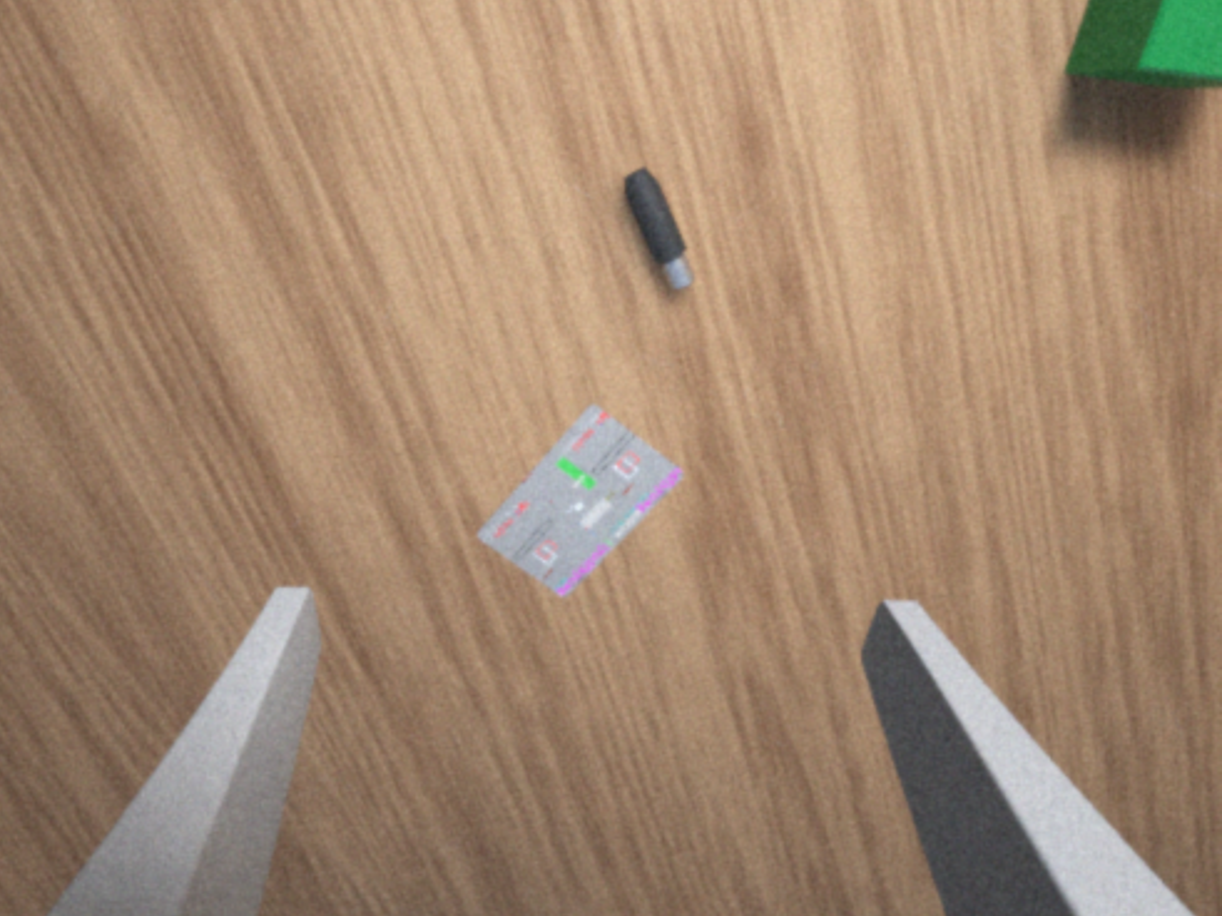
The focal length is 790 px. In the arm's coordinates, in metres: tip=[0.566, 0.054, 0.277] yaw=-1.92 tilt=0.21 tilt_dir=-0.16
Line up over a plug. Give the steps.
Plug: at (658, 227)
Spot straight below the gripper: (579, 285)
Offset right in the picture ≈ 0.029 m
Offset up in the picture ≈ 0.026 m
Picture right, in the arm's axes = (cos(yaw), sin(yaw)) = (cos(-1.92), sin(-1.92)) = (-0.342, -0.940)
Picture up, in the arm's axes = (-sin(yaw), cos(yaw)) = (0.940, -0.342)
Move = offset right × picture right + offset up × picture up = 0.029 × (-0.342, -0.940) + 0.026 × (0.940, -0.342) = (0.015, -0.036) m
New position = tip + move = (0.566, 0.054) + (0.015, -0.036) = (0.581, 0.018) m
Length of the move = √(0.015² + (-0.036)²) = 0.039 m
Lined up before the move (within 0.02 m)? 0.039 ≥ 0.02, so no
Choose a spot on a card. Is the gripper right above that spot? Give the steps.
Card: at (581, 501)
Spot straight below the gripper: (579, 285)
Offset right in the picture ≈ 0.004 m
Offset up in the picture ≈ -0.100 m
Picture right, in the arm's axes = (cos(yaw), sin(yaw)) = (cos(-1.92), sin(-1.92)) = (-0.342, -0.940)
Picture up, in the arm's axes = (-sin(yaw), cos(yaw)) = (0.940, -0.342)
Move = offset right × picture right + offset up × picture up = 0.004 × (-0.342, -0.940) + (-0.100) × (0.940, -0.342) = (-0.095, 0.030) m
New position = tip + move = (0.566, 0.054) + (-0.095, 0.030) = (0.471, 0.084) m
Length of the move = √((-0.095)² + 0.030²) = 0.100 m
Lined up (within 0.02 m)? 0.100 ≥ 0.02, so no
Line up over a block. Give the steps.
Block: at (1156, 8)
Spot straight below the gripper: (579, 285)
Offset right in the picture ≈ 0.173 m
Offset up in the picture ≈ 0.099 m
Picture right, in the arm's axes = (cos(yaw), sin(yaw)) = (cos(-1.92), sin(-1.92)) = (-0.342, -0.940)
Picture up, in the arm's axes = (-sin(yaw), cos(yaw)) = (0.940, -0.342)
Move = offset right × picture right + offset up × picture up = 0.173 × (-0.342, -0.940) + 0.099 × (0.940, -0.342) = (0.034, -0.196) m
New position = tip + move = (0.566, 0.054) + (0.034, -0.196) = (0.600, -0.142) m
Length of the move = √(0.034² + (-0.196)²) = 0.199 m
Lined up before the move (within 0.02 m)? 0.199 ≥ 0.02, so no
